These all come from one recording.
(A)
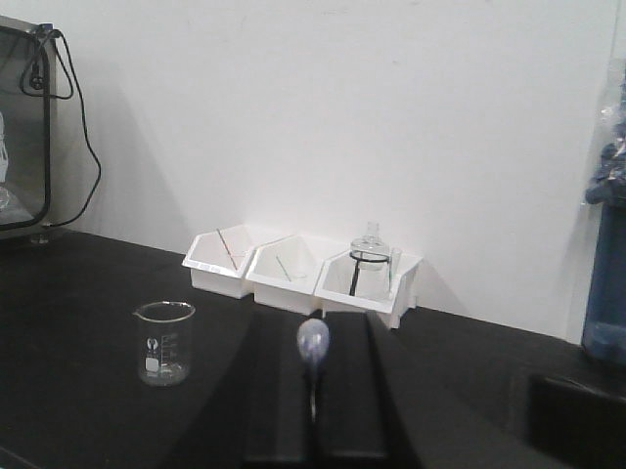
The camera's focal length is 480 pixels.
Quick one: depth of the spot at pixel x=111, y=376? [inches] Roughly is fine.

27 inches.

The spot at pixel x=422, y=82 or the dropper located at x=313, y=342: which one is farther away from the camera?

The spot at pixel x=422, y=82 is more distant.

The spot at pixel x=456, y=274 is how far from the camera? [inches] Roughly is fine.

It's roughly 40 inches from the lens.

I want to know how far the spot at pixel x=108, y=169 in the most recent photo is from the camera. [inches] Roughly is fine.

About 56 inches from the camera.

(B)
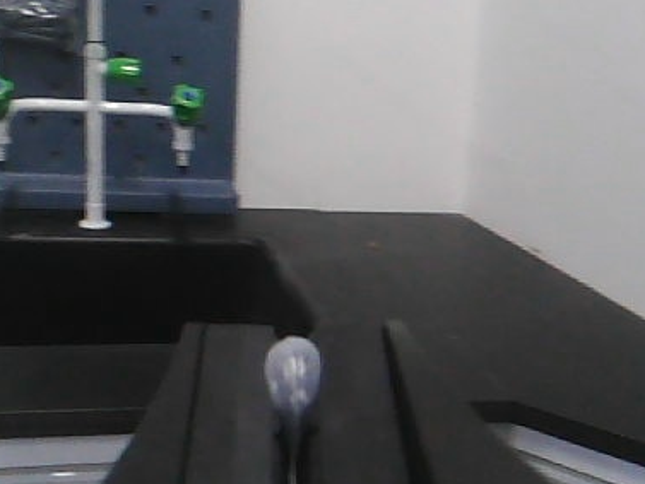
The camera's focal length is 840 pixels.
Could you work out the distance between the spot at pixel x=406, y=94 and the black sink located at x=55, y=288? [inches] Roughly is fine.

Close to 28 inches.

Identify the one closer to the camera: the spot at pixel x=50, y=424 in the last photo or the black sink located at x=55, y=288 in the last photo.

The spot at pixel x=50, y=424 in the last photo is closer.

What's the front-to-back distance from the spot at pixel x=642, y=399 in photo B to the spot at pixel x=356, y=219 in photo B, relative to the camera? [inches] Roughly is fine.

Around 23 inches deeper.

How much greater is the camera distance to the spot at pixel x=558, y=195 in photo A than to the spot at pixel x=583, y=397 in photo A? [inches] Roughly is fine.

It's 8 inches farther away.

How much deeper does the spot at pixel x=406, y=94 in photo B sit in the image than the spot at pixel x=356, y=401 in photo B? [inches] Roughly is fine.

The spot at pixel x=406, y=94 in photo B is farther by 56 inches.

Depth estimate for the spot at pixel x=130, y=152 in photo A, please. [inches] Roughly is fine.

54 inches, roughly.

